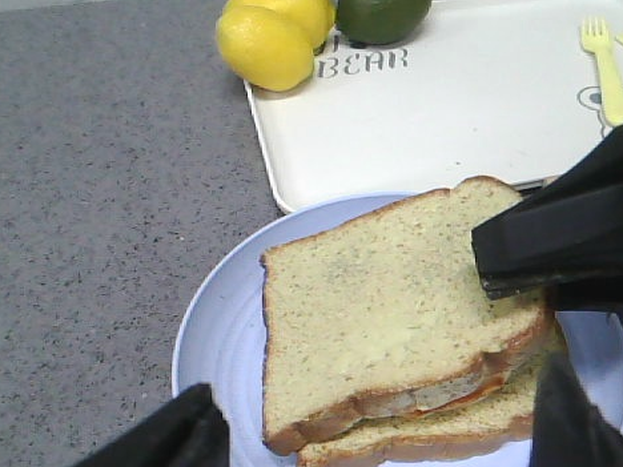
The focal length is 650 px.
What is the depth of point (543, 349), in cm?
32.6
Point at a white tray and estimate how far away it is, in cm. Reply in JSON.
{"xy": [489, 92], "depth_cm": 52.8}
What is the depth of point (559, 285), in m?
0.288
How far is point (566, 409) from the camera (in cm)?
10.3
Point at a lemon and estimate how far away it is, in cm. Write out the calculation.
Position in the image: (264, 45)
Edges: (217, 24), (311, 71)
Size in pixels = √((311 − 217)² + (71 − 24)²) = 105 px
True size ≈ 7.6 cm
Distance from the camera = focal length × true size ÷ size in pixels = 650 × 7.6 ÷ 105 = 47.0 cm
